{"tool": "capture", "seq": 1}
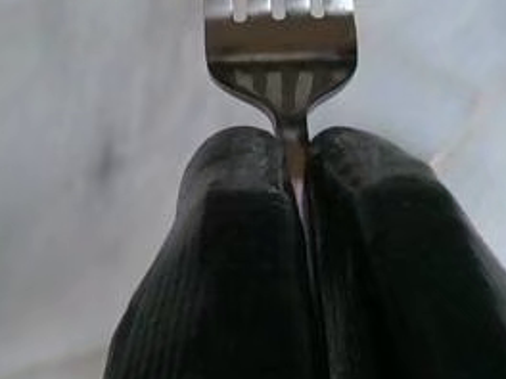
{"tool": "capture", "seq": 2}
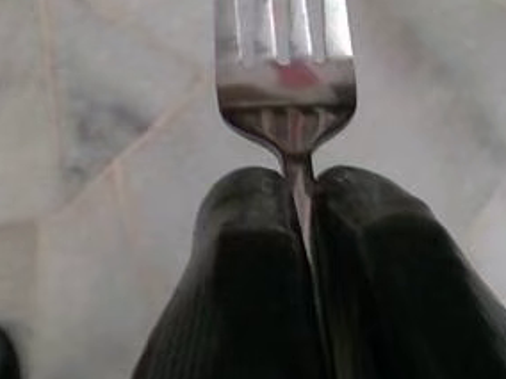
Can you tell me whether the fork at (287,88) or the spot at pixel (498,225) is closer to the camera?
The fork at (287,88)
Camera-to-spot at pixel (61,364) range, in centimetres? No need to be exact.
Roughly 69 centimetres
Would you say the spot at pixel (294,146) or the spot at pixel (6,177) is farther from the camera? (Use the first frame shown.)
The spot at pixel (6,177)
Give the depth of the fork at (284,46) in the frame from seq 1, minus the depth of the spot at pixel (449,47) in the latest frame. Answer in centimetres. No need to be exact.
-59 centimetres
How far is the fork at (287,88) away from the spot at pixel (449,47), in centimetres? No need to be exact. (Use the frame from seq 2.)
Roughly 62 centimetres
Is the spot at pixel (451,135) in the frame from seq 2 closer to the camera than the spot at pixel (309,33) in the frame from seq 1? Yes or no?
No
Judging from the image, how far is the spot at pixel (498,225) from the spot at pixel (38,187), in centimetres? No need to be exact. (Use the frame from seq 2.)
Roughly 45 centimetres
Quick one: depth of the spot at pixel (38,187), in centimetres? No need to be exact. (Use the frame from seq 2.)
Roughly 72 centimetres
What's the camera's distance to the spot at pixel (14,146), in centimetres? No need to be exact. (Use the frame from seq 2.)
Roughly 73 centimetres
